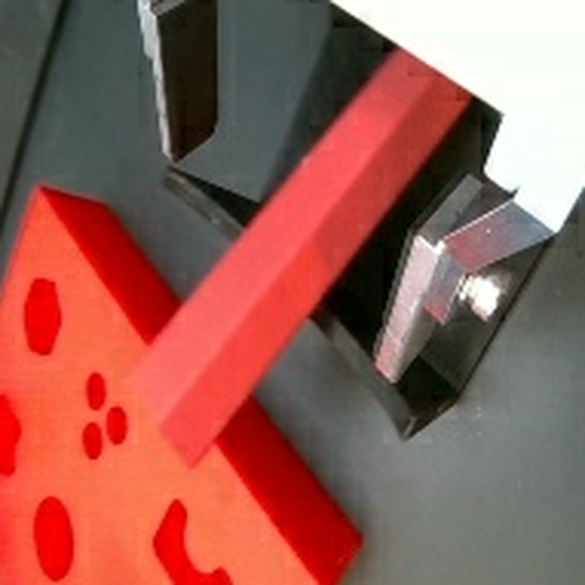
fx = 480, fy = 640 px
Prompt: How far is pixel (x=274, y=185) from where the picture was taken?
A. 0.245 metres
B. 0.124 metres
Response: A

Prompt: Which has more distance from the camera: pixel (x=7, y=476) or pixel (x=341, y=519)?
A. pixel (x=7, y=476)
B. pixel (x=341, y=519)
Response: A

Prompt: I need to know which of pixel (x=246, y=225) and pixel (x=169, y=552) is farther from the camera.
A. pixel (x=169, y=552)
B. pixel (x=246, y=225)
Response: A

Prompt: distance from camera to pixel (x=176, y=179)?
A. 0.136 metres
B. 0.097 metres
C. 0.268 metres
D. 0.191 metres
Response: D

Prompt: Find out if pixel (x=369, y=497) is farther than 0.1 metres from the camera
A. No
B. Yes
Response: B

